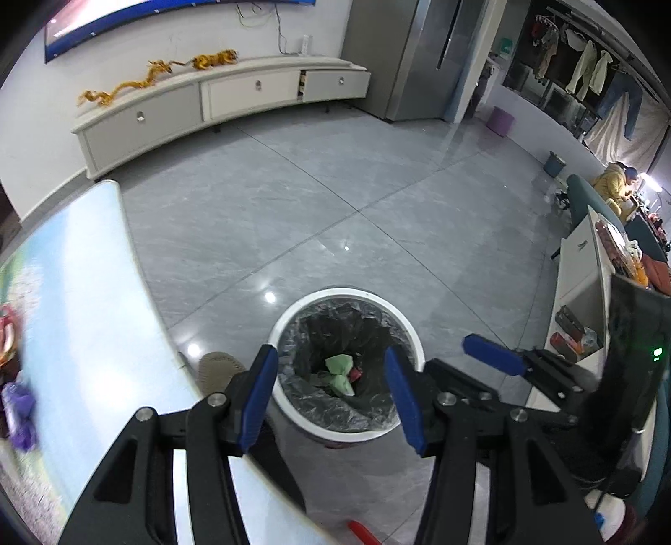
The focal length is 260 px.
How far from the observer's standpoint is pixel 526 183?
1.640 m

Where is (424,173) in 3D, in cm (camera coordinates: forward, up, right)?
(124.2, 58.8, 49.8)

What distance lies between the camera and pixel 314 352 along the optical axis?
0.451m

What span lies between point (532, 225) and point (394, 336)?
1.503 meters

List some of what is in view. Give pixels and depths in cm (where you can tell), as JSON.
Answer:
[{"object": "slipper", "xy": [218, 370], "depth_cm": 50.8}, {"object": "glass table", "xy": [84, 335]}, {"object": "white round trash bin", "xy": [349, 408], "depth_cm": 33.6}, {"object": "white counter", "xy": [583, 285]}, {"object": "red scrap", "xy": [357, 372], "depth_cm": 50.0}, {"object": "white TV cabinet", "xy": [218, 100], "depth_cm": 95.3}]

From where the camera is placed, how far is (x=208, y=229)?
0.796m

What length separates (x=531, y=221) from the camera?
1.257 m

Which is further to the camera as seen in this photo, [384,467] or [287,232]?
[287,232]

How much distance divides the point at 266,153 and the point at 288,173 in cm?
21.5

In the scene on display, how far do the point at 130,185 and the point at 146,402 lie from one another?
1.230 metres

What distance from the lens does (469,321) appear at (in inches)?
29.97

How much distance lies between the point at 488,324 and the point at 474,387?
2.606 ft

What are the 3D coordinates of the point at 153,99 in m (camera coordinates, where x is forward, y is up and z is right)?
(0.696, 0.800, -0.779)

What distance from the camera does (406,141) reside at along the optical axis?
57.25 inches

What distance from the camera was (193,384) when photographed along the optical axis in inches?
5.65

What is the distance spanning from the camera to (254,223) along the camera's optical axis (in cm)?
84.3

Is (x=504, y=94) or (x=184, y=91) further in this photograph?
(x=504, y=94)

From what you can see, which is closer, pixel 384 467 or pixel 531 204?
pixel 384 467
